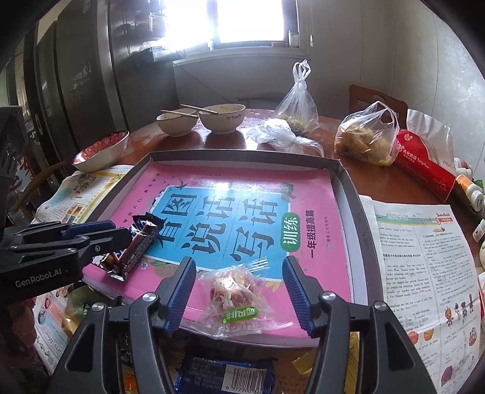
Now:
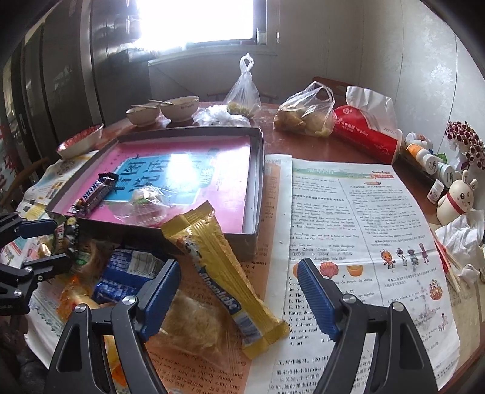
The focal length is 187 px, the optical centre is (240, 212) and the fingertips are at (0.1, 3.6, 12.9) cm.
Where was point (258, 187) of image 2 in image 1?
[360, 251]
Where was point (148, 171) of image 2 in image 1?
[205, 214]
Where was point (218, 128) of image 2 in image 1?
[288, 155]
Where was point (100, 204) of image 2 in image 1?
[141, 262]
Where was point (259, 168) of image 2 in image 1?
[352, 220]
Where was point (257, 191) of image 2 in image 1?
[360, 258]
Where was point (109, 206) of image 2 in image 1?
[157, 269]
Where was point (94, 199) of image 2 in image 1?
[131, 257]
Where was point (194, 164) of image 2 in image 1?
[269, 209]
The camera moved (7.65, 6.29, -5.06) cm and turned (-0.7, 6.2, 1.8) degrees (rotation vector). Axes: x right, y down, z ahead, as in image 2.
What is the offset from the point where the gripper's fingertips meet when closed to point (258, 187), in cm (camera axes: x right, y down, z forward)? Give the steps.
In image 1: (360, 251)
Lens distortion: too large to triangulate
Estimated depth ≈ 20.4 cm
Right of the camera = (x - centre x) · depth / focal length = (258 - 240) · 20.4 / 187 = 2.0 cm
Down from the camera = (y - centre y) · depth / focal length = (187 - 212) · 20.4 / 187 = -2.7 cm
Offset = (right, down, depth) - fingertips = (2.0, -2.7, 20.4) - (0.1, 3.6, 12.9) = (1.9, -6.3, 7.5) cm
If I closed now, would that point be between the fingertips? no
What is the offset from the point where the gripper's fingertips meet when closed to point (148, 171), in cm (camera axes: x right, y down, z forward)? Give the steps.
In image 1: (205, 214)
Lens distortion: too large to triangulate
Estimated depth ≈ 25.2 cm
Right of the camera ≈ -13.8 cm
Down from the camera ≈ -6.1 cm
Offset = (right, down, depth) - fingertips = (-13.8, -6.1, 25.2) - (0.1, 3.6, 12.9) = (-13.9, -9.7, 12.3) cm
If I closed now, would that point be between the fingertips? no
